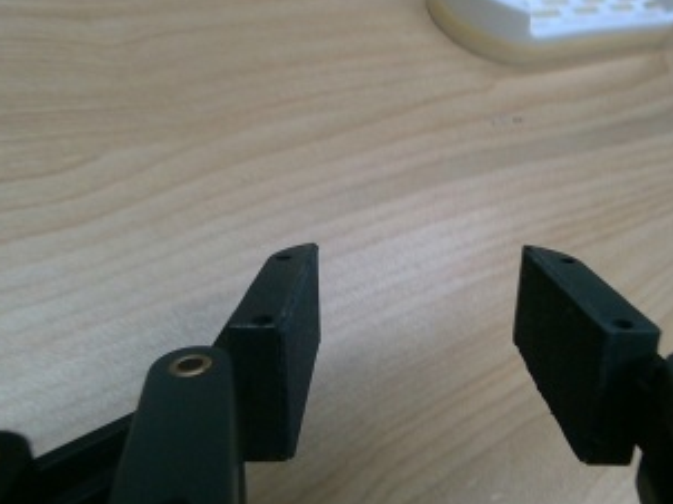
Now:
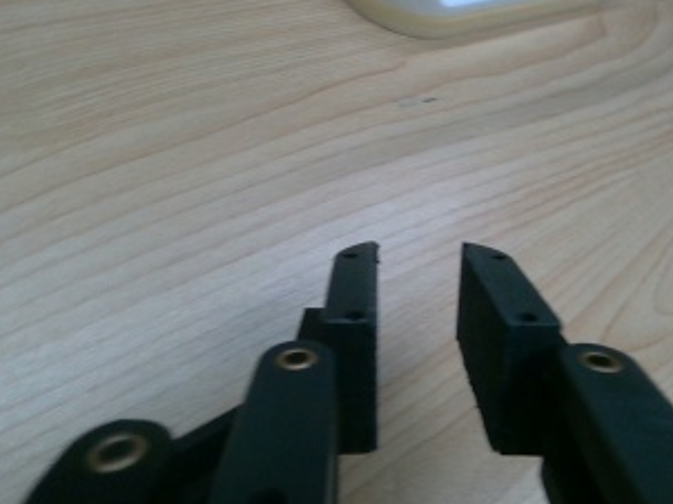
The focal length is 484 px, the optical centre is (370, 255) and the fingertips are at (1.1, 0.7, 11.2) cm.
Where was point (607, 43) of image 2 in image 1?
[670, 79]
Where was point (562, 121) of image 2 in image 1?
[635, 147]
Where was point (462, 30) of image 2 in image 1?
[541, 59]
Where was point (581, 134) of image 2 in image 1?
[652, 159]
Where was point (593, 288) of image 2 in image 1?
[671, 299]
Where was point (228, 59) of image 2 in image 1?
[342, 70]
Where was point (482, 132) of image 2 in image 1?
[565, 152]
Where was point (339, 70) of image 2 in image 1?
[438, 87]
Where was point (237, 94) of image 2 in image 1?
[353, 102]
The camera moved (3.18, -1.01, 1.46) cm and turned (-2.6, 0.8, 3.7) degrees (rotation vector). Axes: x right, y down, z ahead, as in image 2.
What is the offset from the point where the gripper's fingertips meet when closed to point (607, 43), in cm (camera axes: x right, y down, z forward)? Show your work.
Match in image 1: (670, 79)
Lens distortion: small
Without the rotation = (670, 79) rotated by (2.6, -0.8, -3.7) degrees = (653, 36)
Disparity in x = 653 - 607 = 46 px
Pixels from centre = 653 - 370 = 283 px
Depth = (focal length * move right - pixels from centre * move ahead) / disparity = (484 * 3.18 - 283 * 1.46) / 46 = (1539.12 - 413.18) / 46 = 1125.94 / 46 = 24.5 cm
Right of the camera ≈ 12.2 cm
Down from the camera ≈ -10.9 cm
Offset = (right, down, depth) - fingertips = (12.2, -10.9, 24.5) - (1.1, 0.7, 11.2) = (11.1, -11.6, 13.3) cm
Between the fingers? no
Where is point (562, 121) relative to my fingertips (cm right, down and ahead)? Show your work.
Match in image 1: (635, 147)
Lens distortion: small
Without the rotation = (635, 147) rotated by (2.6, -0.8, -3.7) degrees = (621, 108)
Disparity in x = 621 - 562 = 59 px
Pixels from centre = 621 - 370 = 251 px
Depth = (focal length * move right - pixels from centre * move ahead) / disparity = (484 * 3.18 - 251 * 1.46) / 59 = (1539.12 - 366.46) / 59 = 1172.66 / 59 = 19.9 cm
Right of the camera = (x - centre x) * depth / focal length = (562 - 370) * 19.9 / 484 = 7.9 cm
Down from the camera = (y - centre y) * depth / focal length = (121 - 255) * 19.9 / 484 = -5.5 cm
Offset = (right, down, depth) - fingertips = (7.9, -5.5, 19.9) - (1.1, 0.7, 11.2) = (6.8, -6.2, 8.7) cm
Between the fingers? no
